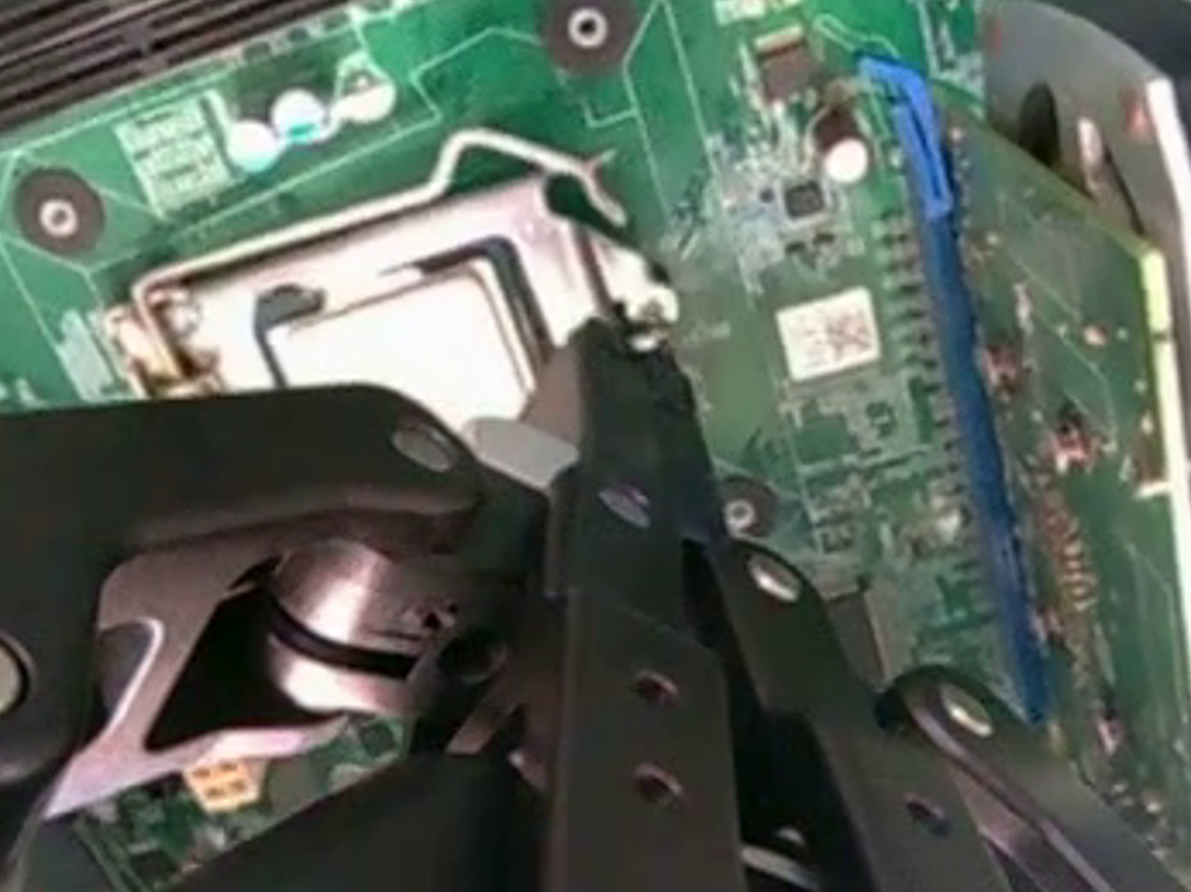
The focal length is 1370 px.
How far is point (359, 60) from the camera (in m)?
0.175
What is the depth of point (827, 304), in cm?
19.1
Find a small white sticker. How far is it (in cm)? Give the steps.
Pixel: (831, 335)
Opposite edges: (782, 346), (875, 323)
Size in pixels = sqrt((875 - 782)^2 + (346 - 323)^2) = 96 px
Actual size: about 1.3 cm
Distance = focal length * actual size / size in pixels = 1370 * 1.3 / 96 = 18.6 cm
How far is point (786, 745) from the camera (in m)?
0.102
